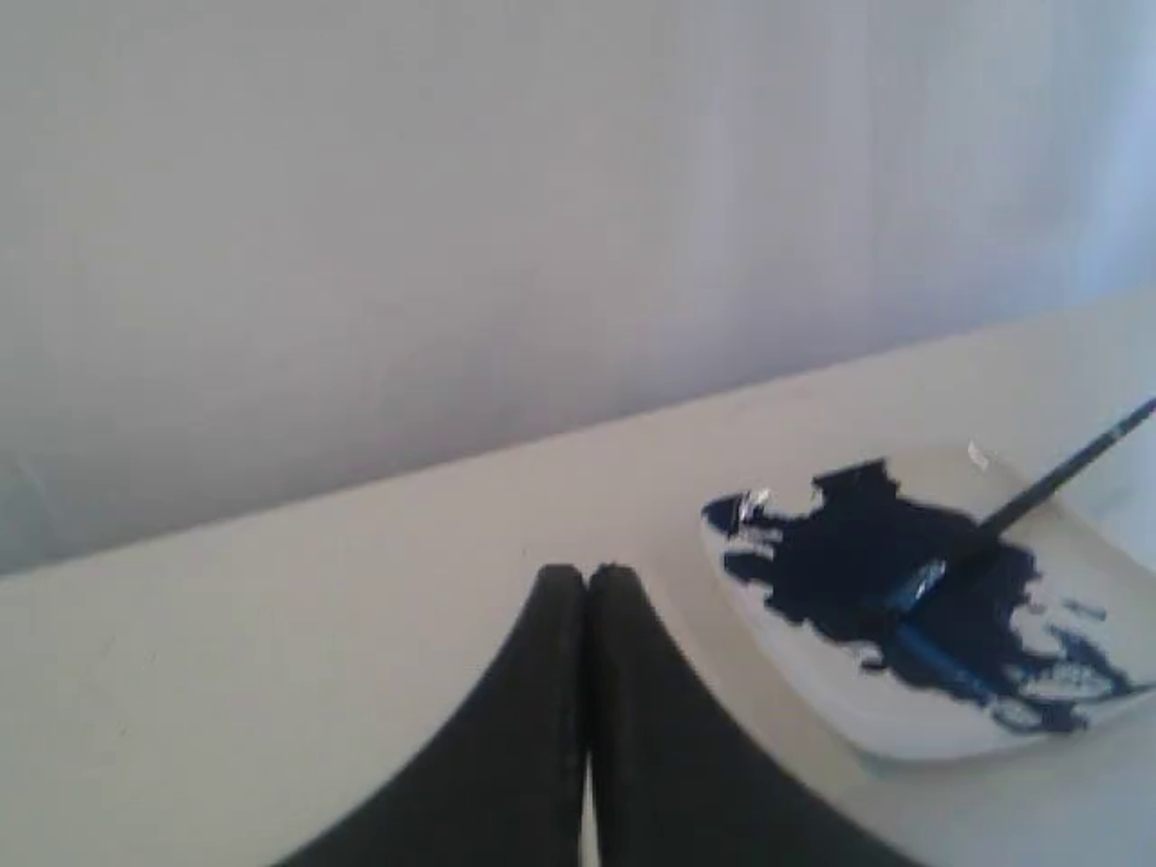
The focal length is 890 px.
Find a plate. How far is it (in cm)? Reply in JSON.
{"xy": [849, 710], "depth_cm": 46.9}
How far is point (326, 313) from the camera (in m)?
0.658
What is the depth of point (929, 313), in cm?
86.7
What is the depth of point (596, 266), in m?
0.712
